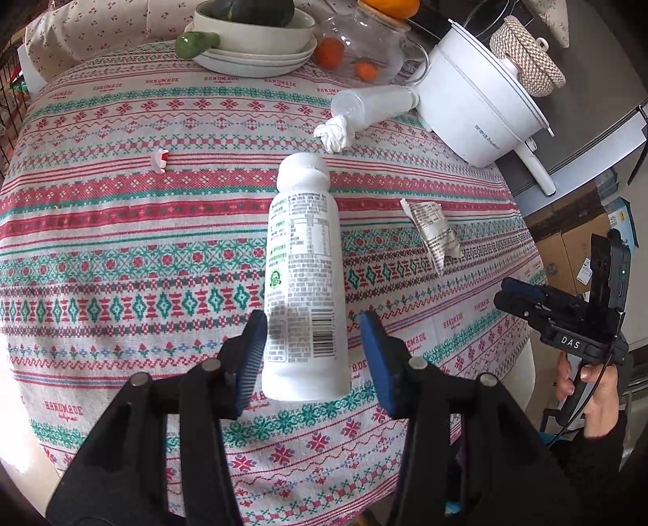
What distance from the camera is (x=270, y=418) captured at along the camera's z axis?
138mm

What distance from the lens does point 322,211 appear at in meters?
0.146

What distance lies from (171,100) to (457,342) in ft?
1.283

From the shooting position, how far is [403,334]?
20.0 cm

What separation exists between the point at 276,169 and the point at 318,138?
0.068 m

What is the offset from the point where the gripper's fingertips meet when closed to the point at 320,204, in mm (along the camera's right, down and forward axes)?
(5, -65, 17)

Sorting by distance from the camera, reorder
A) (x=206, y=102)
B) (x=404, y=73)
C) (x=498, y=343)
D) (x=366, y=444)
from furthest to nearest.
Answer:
1. (x=404, y=73)
2. (x=498, y=343)
3. (x=206, y=102)
4. (x=366, y=444)

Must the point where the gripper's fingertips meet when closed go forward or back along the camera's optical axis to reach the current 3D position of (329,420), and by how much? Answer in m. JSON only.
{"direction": "forward", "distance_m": 0.021}

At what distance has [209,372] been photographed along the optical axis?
70 millimetres

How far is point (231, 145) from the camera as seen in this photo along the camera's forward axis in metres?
0.195

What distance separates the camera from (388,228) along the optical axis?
0.233 metres

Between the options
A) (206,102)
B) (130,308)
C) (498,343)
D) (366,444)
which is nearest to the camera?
(130,308)

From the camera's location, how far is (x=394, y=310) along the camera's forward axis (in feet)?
0.672

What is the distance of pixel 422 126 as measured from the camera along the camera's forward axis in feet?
1.104

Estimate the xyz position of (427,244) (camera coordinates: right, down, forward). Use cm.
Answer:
(12.3, -1.1, 24.8)

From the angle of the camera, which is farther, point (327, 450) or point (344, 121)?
point (344, 121)

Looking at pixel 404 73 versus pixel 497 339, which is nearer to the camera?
pixel 497 339

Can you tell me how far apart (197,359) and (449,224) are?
301 mm

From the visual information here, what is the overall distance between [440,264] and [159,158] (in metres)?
0.289

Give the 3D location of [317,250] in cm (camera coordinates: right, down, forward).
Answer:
(0.2, -0.2, 13.3)

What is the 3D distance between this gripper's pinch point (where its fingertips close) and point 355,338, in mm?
67

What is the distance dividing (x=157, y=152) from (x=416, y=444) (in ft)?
0.769

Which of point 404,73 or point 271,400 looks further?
point 404,73

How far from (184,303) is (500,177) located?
0.586 meters

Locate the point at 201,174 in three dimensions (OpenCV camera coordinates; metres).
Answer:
(-0.089, -0.064, 0.177)

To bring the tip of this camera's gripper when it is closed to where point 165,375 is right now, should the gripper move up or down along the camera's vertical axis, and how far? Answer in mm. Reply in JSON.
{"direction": "down", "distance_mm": 41}

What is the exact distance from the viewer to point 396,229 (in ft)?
0.778
